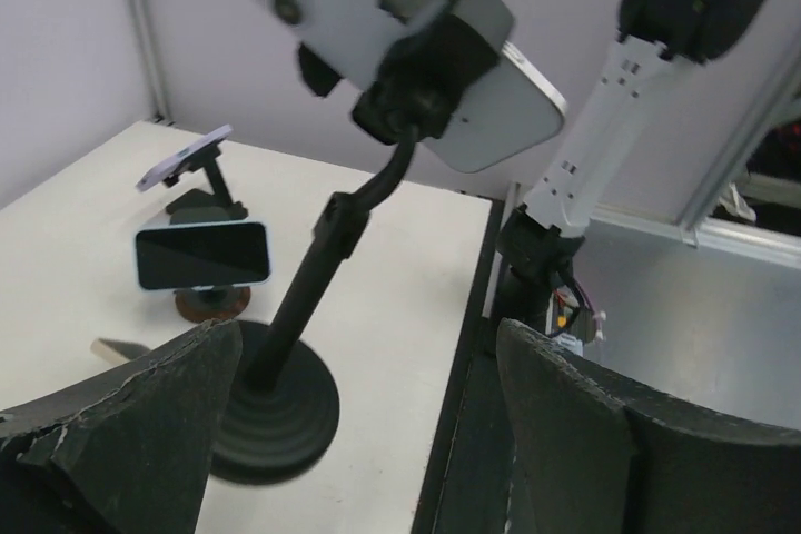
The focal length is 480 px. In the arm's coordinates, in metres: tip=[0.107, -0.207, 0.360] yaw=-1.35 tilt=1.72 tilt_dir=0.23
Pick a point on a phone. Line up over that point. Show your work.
Phone: pixel (497, 94)
Where the gripper would land: below the image
Gap right in the image ≈ 0.049 m
Gap up in the image ≈ 0.090 m
Image right, in the arm's axes = (cos(yaw), sin(yaw)) = (cos(-1.35), sin(-1.35)) = (0.219, -0.976)
Image up, in the arm's axes = (-sin(yaw), cos(yaw)) = (0.976, 0.219)
Move = gap right × image right + gap up × image up = 0.049 × (0.219, -0.976) + 0.090 × (0.976, 0.219) = (0.099, -0.028) m
New position = tip + move = (0.107, -0.207) + (0.099, -0.028) = (0.206, -0.235) m
Distance to move = √(0.099² + (-0.028)²) = 0.103 m
Already lined up (within 0.02 m)? 0.103 ≥ 0.02, so no
